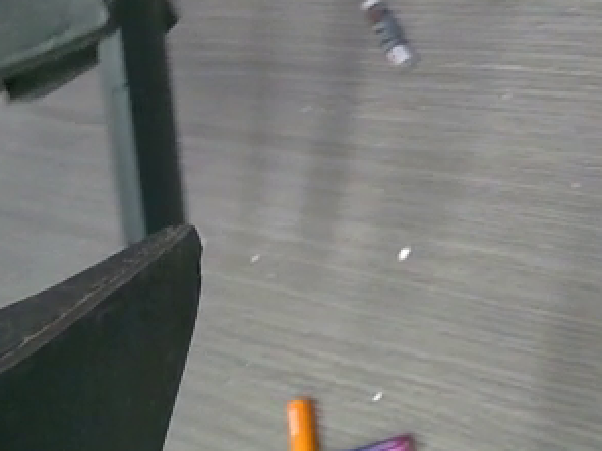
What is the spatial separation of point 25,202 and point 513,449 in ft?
1.062

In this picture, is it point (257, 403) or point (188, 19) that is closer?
point (257, 403)

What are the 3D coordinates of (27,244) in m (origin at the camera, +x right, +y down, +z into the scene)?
(-0.153, 0.009, 0.488)

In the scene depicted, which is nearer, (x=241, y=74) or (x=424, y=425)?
(x=424, y=425)

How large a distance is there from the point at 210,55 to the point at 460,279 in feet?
0.649

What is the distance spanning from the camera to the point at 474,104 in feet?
1.144

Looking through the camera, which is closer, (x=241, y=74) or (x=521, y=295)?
(x=521, y=295)

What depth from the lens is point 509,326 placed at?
0.319 meters

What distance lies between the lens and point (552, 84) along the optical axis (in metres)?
0.330

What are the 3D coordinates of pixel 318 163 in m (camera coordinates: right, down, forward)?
(0.009, -0.030, 0.389)

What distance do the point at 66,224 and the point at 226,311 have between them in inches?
5.06

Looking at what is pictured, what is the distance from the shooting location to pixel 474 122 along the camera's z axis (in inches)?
13.65

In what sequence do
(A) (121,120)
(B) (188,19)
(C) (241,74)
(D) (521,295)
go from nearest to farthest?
(A) (121,120) → (D) (521,295) → (C) (241,74) → (B) (188,19)

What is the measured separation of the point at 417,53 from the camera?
1.218 feet

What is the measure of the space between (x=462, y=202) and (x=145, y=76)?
14.4 cm

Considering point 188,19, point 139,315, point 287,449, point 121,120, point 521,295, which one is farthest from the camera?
point 188,19

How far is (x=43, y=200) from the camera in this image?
0.490 metres

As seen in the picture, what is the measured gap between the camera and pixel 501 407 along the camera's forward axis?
0.314 m

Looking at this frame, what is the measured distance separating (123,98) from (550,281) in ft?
0.576

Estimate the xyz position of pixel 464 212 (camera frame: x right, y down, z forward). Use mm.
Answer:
(71, -6, 341)

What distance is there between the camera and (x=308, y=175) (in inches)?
15.39

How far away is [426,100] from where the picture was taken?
364 mm

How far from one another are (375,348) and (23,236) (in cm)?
24.1
